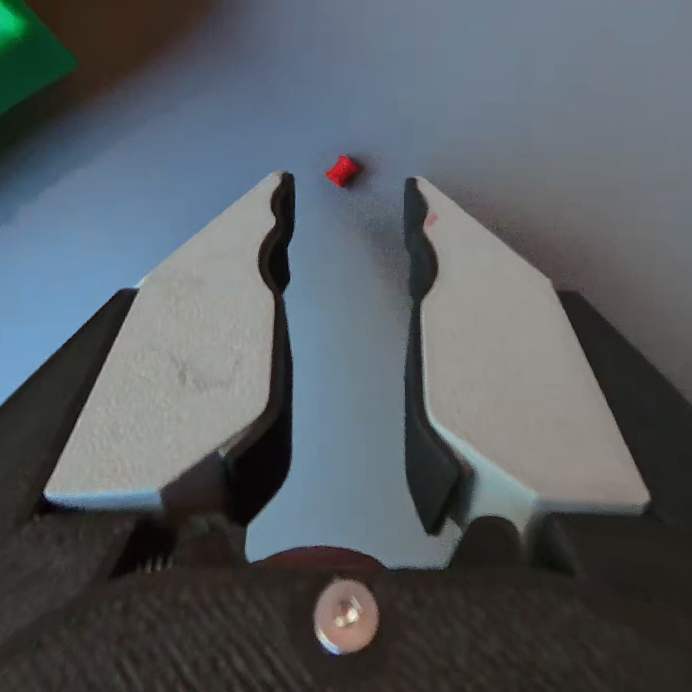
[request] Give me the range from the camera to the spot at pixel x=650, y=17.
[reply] Approximately 16.3 cm.
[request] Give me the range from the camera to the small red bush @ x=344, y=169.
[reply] Approximately 16.2 cm.
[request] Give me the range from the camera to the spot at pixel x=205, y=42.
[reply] Approximately 15.8 cm.
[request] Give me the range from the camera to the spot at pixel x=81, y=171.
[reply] Approximately 16.3 cm.
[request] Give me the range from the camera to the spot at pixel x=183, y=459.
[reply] Approximately 7.2 cm.
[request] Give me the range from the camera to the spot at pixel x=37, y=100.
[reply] Approximately 15.8 cm.
